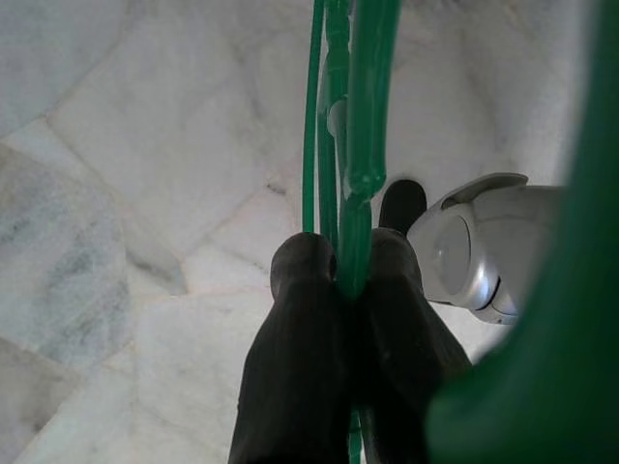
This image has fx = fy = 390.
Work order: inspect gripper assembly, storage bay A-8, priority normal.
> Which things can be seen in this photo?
Black gripper fingers, green tubular pieces, a silver-grey object, a stone floor
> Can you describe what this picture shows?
A dark gripper is seen from above next to shiny green tubular pieces, with a rounded silver-grey object to the right on a pale, veined floor.
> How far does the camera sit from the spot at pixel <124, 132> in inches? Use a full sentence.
The camera's distance to the spot at pixel <124, 132> comes out to 23.7 inches.
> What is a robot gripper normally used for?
It is used for grasping and holding objects.
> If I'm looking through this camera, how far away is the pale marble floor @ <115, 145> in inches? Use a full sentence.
The distance between the lens and the pale marble floor @ <115, 145> is 23.8 inches.
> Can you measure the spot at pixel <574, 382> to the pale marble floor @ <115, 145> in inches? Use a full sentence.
The spot at pixel <574, 382> and the pale marble floor @ <115, 145> are 25.9 inches apart.
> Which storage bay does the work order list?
The work order lists storage bay A-8.
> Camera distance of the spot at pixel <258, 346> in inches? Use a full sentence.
The distance from the camera to the spot at pixel <258, 346> is 2.7 inches.
